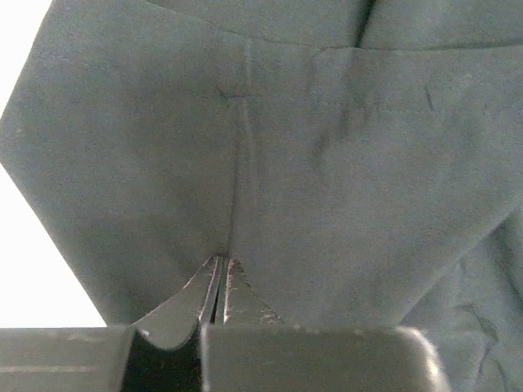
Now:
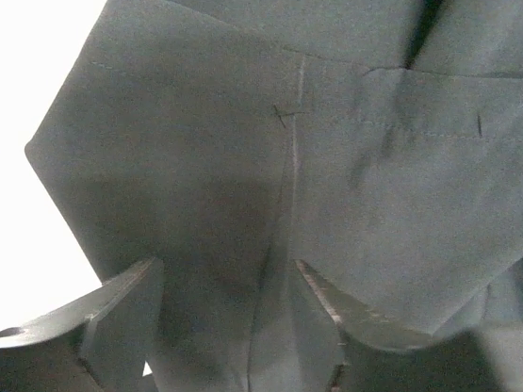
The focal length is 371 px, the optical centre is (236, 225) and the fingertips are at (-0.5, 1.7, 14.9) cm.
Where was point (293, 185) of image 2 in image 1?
[250, 167]
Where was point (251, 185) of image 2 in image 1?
[206, 168]
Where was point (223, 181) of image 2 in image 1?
[178, 166]
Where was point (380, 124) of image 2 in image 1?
[334, 104]
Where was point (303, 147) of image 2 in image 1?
[257, 129]
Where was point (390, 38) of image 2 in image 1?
[339, 17]
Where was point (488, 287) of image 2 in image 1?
[463, 262]
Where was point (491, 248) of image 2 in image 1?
[457, 224]
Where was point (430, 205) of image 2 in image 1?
[392, 183]
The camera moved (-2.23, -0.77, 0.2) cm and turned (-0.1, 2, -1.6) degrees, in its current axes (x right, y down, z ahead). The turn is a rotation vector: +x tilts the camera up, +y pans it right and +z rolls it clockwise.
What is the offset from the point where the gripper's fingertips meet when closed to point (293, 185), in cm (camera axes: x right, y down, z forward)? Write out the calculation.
Same point in image 1: (250, 167)
Lens distortion: small
Without the rotation = (250, 167) rotated by (0.1, -2, 1.6) degrees = (239, 167)
Disparity in x = 239 − 293 = -54 px
Pixels from centre = 239 − 236 = 3 px
Depth = (focal length × move right − pixels from centre × move ahead) ÷ disparity = (371 × (-2.23) − 3 × 0.2) ÷ (-54) = (-827.33 − 0.6) ÷ (-54) = -827.93 ÷ (-54) = 15.3 cm
Right of the camera = (x − centre x) × depth ÷ focal length = (293 − 236) × 15.3 ÷ 371 = 2.4 cm
Down from the camera = (y − centre y) × depth ÷ focal length = (185 − 225) × 15.3 ÷ 371 = -1.6 cm
From the fingertips = (right, down, depth) − fingertips = (2.4, -1.6, 15.3) − (-0.5, 1.7, 14.9) = (2.9, -3.3, 0.4) cm
Is that point where the fingertips would close? no
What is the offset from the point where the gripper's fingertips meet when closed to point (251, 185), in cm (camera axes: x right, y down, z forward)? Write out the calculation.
Same point in image 1: (206, 168)
Lens distortion: small
Without the rotation = (206, 168) rotated by (0.1, -2, 1.6) degrees = (195, 166)
Disparity in x = 195 − 251 = -56 px
Pixels from centre = 195 − 236 = -41 px
Depth = (focal length × move right − pixels from centre × move ahead) ÷ disparity = (371 × (-2.23) − (-41) × 0.2) ÷ (-56) = (-827.33 − (-8.2)) ÷ (-56) = -819.13 ÷ (-56) = 14.6 cm
Right of the camera = (x − centre x) × depth ÷ focal length = (251 − 236) × 14.6 ÷ 371 = 0.6 cm
Down from the camera = (y − centre y) × depth ÷ focal length = (185 − 225) × 14.6 ÷ 371 = -1.6 cm
From the fingertips = (right, down, depth) − fingertips = (0.6, -1.6, 14.6) − (-0.5, 1.7, 14.9) = (1.1, -3.3, -0.3) cm
Is that point where the fingertips would close? no
